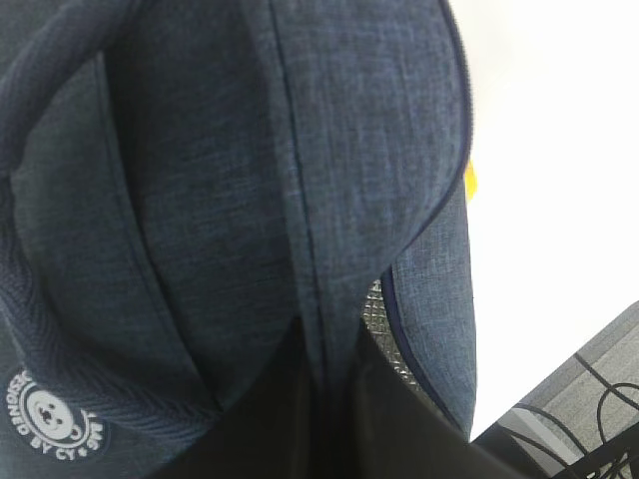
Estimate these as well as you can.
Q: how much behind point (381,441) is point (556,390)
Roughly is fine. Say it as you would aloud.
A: One thousand four hundred thirty-two millimetres.
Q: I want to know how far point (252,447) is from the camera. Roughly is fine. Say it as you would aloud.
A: Sixty-eight millimetres.
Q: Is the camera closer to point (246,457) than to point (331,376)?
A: Yep.
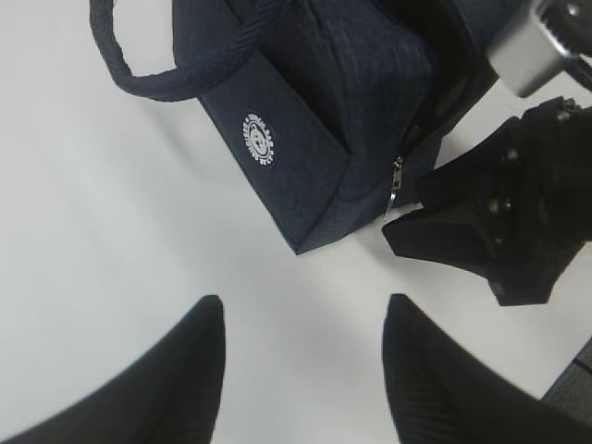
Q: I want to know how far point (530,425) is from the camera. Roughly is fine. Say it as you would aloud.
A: Sixty-six millimetres.
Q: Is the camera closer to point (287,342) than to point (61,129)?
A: Yep.
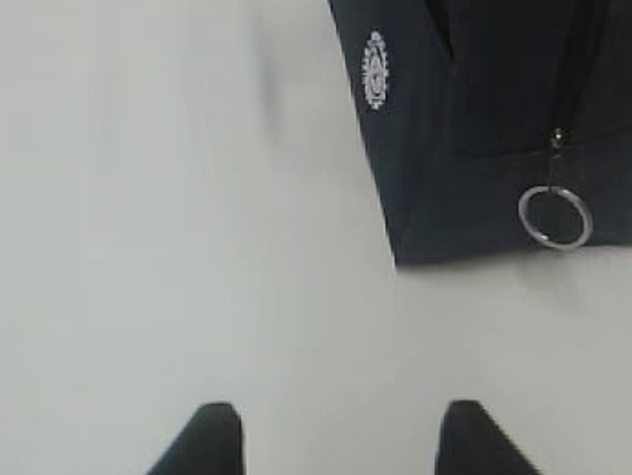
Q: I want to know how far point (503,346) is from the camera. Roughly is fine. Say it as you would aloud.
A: Three hundred eighty-one millimetres.
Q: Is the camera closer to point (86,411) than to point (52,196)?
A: Yep.
